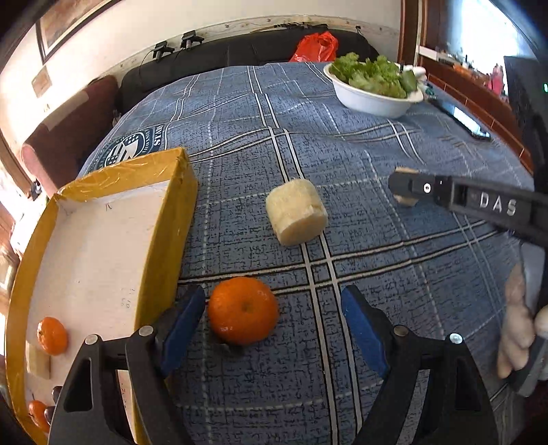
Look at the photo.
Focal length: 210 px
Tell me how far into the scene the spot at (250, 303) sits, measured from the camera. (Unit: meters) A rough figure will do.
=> approx. 0.10 m
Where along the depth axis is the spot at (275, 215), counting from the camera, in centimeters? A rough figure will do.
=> approx. 13 cm
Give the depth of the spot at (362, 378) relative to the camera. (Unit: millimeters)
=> approx. 91 mm
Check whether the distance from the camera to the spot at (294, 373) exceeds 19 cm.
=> no
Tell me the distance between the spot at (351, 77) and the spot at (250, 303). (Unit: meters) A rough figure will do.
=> approx. 0.30 m
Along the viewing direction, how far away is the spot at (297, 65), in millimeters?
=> approx. 425 mm
